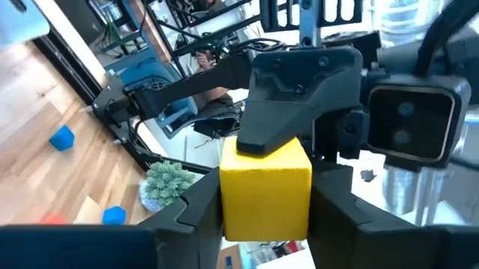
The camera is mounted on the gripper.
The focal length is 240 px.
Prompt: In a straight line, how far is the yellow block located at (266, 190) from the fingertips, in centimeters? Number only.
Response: 2.7

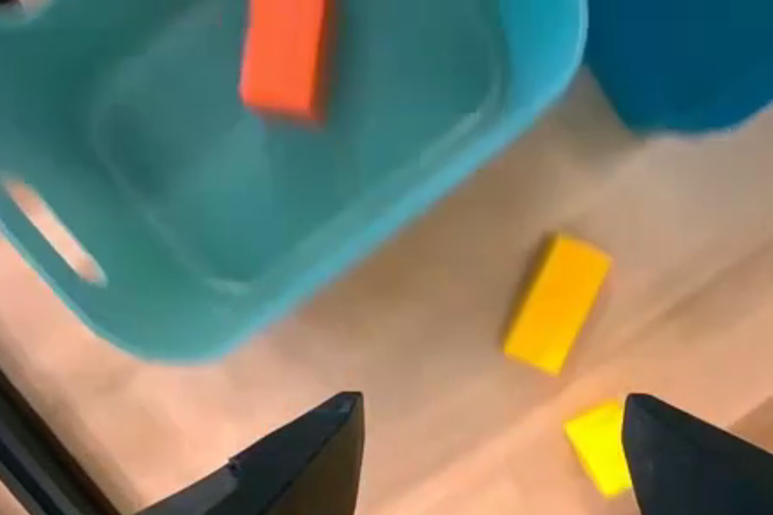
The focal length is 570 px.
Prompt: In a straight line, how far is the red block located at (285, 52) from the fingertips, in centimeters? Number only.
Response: 18.6

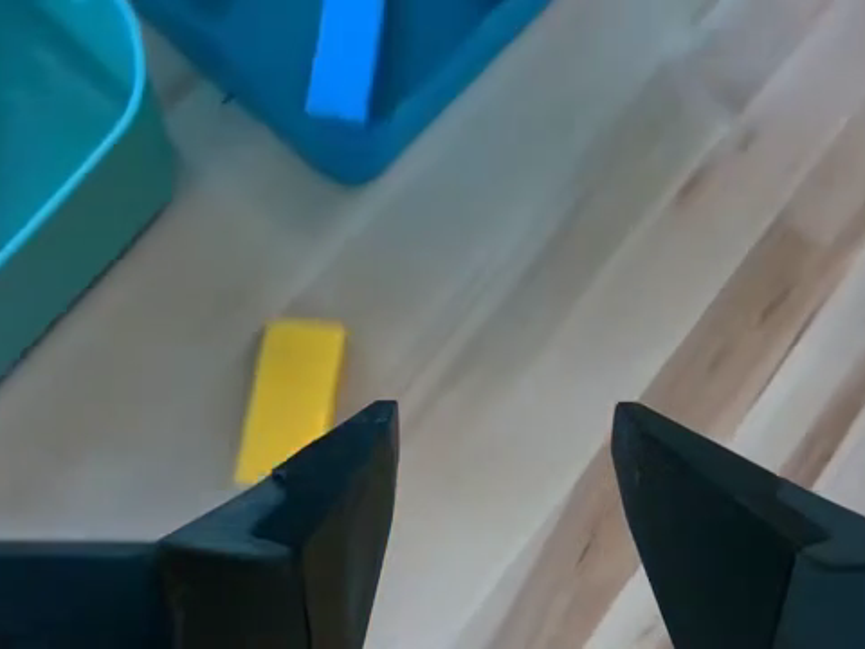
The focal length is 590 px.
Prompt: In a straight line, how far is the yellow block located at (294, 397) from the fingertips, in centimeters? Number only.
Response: 12.5

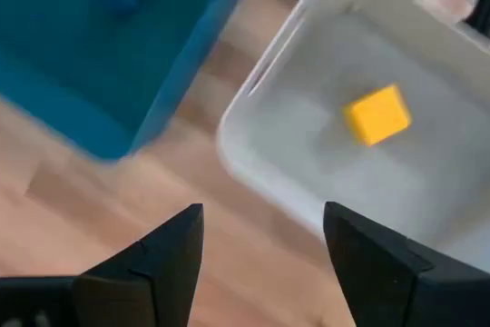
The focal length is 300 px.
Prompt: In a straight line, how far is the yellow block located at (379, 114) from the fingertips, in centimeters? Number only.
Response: 13.3

